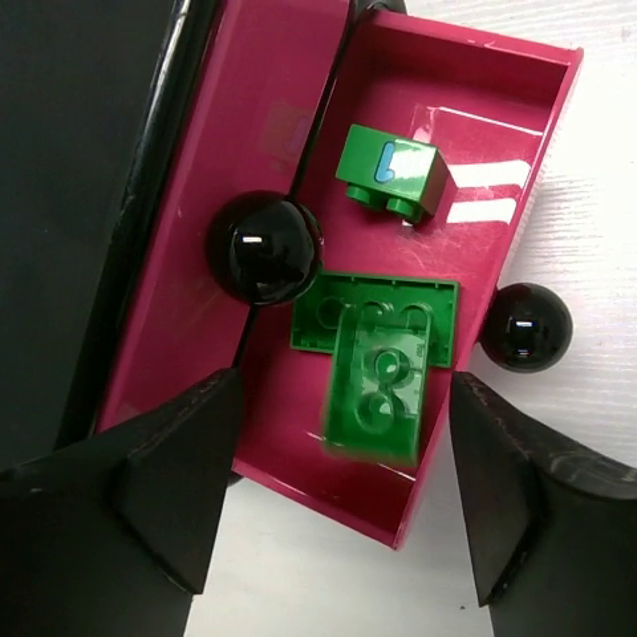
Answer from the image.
To wedge a folded napkin into the gap between the dark green lego at (373, 417) and the round black knob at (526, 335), which side of the dark green lego at (373, 417) should it go against, from the camera's view: right or left?
right
Suppose someone at the camera is told the round black knob is leftward of the dark green lego at (373, 417). Were they told the truth?
no
